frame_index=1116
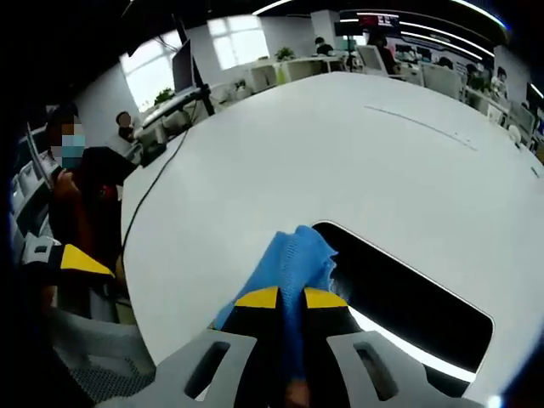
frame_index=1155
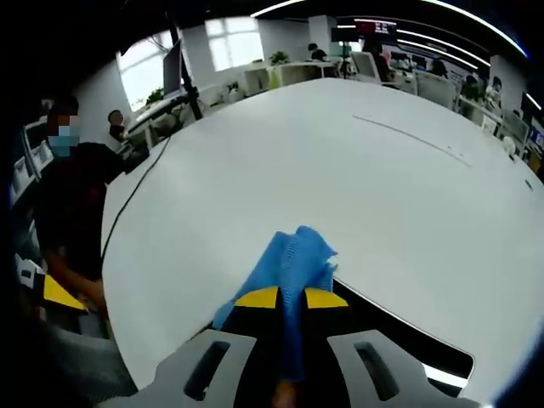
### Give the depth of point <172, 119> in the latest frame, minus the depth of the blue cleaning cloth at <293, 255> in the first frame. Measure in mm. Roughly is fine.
2281

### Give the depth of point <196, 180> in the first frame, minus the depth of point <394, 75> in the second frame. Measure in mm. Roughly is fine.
-1238

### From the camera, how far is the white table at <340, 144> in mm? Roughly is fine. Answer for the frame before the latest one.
253

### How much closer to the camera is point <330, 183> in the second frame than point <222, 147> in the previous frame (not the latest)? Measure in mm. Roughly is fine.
120

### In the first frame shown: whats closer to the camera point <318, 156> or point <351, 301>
point <351, 301>

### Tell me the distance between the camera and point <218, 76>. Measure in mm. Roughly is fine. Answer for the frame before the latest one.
3384

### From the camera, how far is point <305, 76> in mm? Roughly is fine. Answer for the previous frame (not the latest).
3082

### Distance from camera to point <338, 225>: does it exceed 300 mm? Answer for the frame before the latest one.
no

